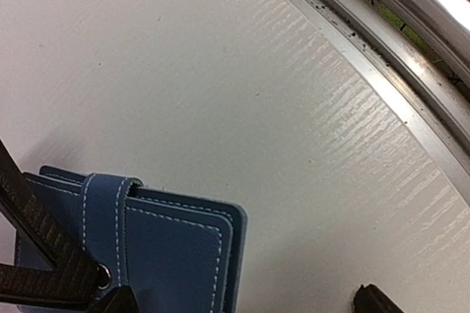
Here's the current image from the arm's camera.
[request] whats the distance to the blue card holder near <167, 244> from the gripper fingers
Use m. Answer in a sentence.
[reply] The separation between the fingertips and the blue card holder near <167, 244> measures 0.032 metres.
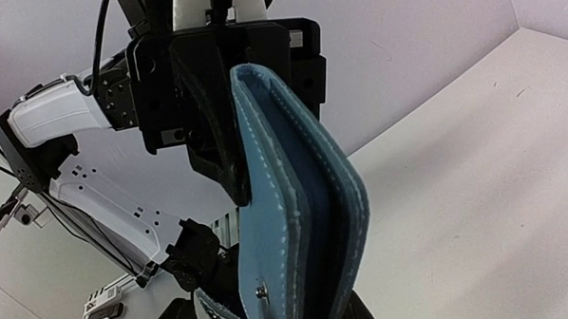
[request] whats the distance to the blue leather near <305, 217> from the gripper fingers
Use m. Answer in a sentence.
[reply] The separation between the fingertips and the blue leather near <305, 217> measures 0.058 metres.
